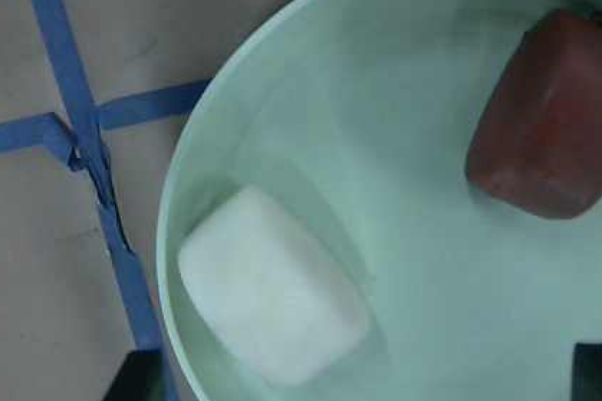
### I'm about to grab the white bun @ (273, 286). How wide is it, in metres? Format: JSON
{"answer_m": 0.044}

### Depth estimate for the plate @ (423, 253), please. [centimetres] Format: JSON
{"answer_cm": 22.8}

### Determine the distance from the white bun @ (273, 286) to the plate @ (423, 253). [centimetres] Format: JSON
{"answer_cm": 5.5}

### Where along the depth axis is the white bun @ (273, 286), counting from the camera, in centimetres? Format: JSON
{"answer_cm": 20.4}

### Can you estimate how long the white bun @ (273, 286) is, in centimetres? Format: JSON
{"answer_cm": 6.3}

